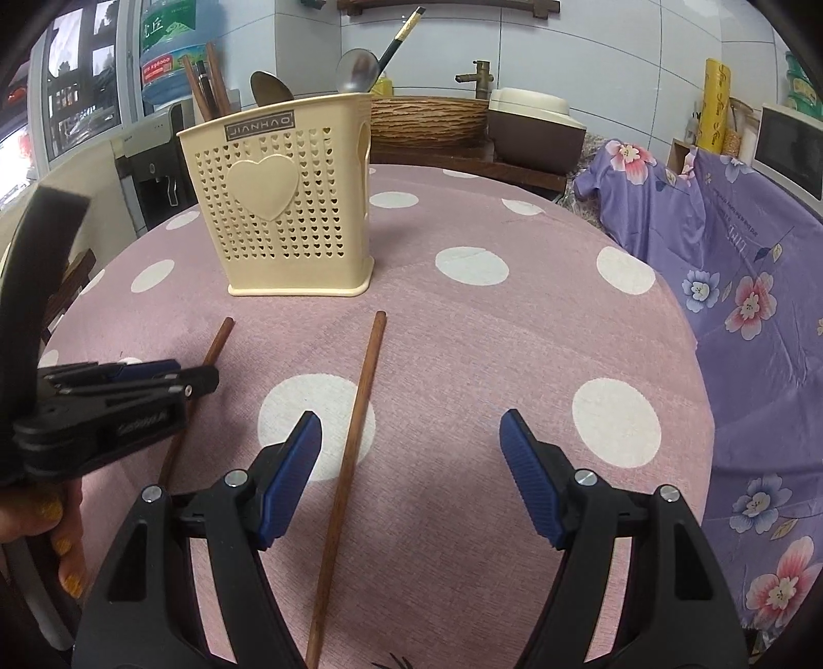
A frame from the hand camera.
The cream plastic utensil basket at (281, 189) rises 6 inches from the table.
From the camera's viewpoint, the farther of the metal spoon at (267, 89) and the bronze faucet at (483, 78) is the bronze faucet.
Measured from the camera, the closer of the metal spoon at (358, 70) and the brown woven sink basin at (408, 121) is the metal spoon.
